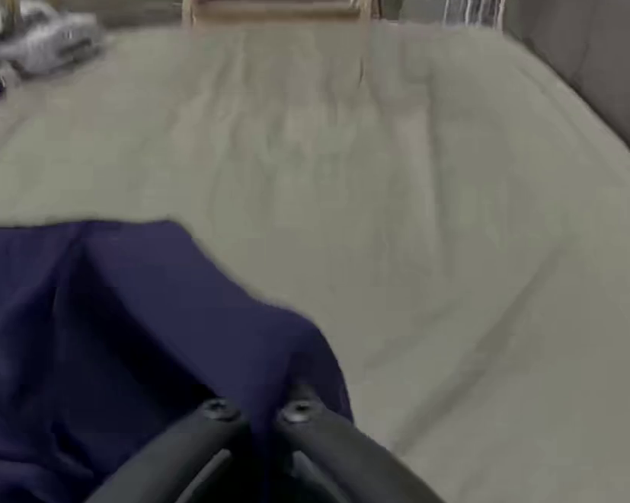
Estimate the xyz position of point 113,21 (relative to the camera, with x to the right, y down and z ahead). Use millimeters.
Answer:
(-940, -1069, 1684)

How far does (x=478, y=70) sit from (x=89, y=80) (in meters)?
0.64

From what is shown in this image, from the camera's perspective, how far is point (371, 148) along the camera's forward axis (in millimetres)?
467

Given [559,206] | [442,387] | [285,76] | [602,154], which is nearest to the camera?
[442,387]

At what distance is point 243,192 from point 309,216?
70mm

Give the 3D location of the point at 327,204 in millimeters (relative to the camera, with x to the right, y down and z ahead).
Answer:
(11, -43, 398)

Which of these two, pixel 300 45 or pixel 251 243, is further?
pixel 300 45

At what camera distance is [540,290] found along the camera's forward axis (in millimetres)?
330

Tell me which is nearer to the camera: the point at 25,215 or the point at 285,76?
the point at 25,215

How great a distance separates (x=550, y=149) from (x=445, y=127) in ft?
0.45

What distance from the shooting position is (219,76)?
0.60 metres

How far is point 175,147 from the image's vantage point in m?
0.46

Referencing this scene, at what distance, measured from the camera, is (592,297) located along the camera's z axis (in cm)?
32.4

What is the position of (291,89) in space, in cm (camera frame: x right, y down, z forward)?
(-3.0, -22.4, 57.1)

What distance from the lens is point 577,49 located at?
1.794 ft

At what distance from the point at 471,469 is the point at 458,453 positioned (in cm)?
1.4

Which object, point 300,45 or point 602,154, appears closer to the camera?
point 602,154

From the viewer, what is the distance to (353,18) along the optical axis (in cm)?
104.5

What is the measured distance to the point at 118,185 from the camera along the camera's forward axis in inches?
16.03

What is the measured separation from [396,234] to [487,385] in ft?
0.50

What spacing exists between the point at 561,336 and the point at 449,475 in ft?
0.46

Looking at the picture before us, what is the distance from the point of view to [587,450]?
23.5 centimetres

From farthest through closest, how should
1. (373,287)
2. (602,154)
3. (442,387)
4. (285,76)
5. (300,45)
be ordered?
(300,45) → (285,76) → (602,154) → (373,287) → (442,387)
